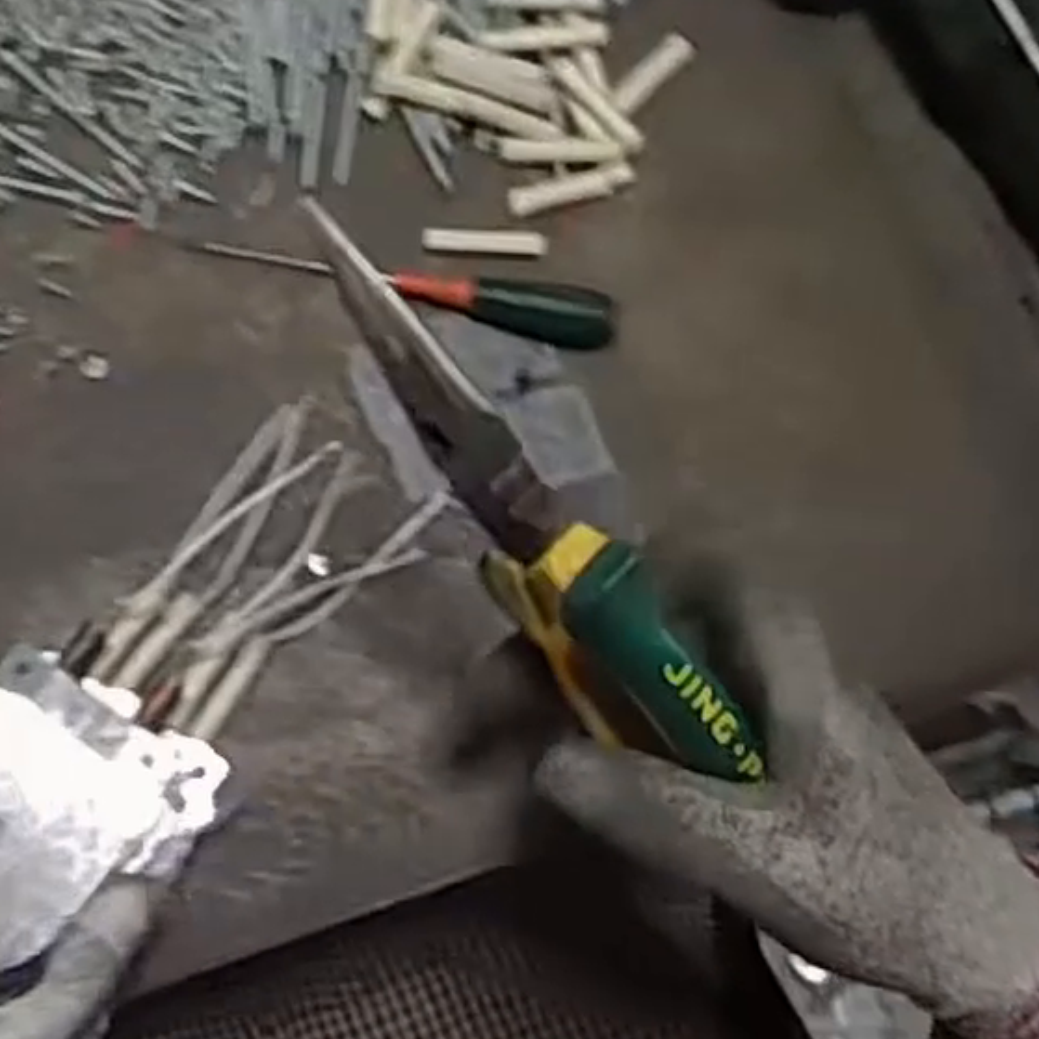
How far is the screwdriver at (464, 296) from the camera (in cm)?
45.6
